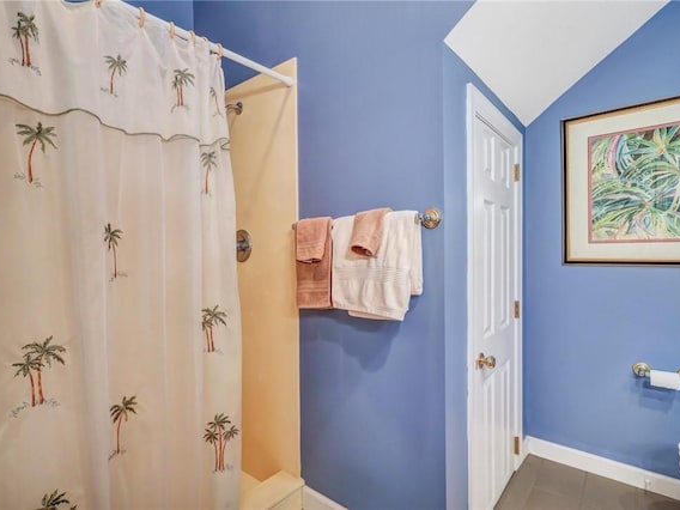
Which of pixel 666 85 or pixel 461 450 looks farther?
pixel 666 85

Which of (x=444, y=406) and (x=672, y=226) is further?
(x=672, y=226)

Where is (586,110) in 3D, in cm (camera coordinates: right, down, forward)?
(134, -79, 173)

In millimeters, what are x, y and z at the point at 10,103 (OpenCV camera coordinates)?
(-882, -406, 892)

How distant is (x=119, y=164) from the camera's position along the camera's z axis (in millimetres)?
1093

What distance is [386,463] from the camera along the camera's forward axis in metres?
1.33

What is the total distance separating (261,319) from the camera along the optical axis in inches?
68.1

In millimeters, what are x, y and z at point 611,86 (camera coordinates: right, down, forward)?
(1415, -877, 1652)

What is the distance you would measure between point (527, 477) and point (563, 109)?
2.06m

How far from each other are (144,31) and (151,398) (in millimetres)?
1268

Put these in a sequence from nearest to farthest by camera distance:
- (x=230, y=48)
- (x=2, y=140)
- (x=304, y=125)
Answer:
(x=2, y=140)
(x=304, y=125)
(x=230, y=48)

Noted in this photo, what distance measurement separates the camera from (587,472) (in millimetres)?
1762

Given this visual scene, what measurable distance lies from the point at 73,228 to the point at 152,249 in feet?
0.73

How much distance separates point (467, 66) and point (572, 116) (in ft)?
2.99

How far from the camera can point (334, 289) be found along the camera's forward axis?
136 cm

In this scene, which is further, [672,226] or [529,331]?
[529,331]

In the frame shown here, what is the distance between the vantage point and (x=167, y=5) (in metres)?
1.92

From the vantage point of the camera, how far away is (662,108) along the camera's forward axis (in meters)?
1.53

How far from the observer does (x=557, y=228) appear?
1847 millimetres

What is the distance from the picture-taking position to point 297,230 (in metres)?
1.45

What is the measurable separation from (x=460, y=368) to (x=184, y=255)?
112cm

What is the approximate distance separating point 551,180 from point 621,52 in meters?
0.68

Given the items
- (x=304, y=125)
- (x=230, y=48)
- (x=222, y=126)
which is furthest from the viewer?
(x=230, y=48)
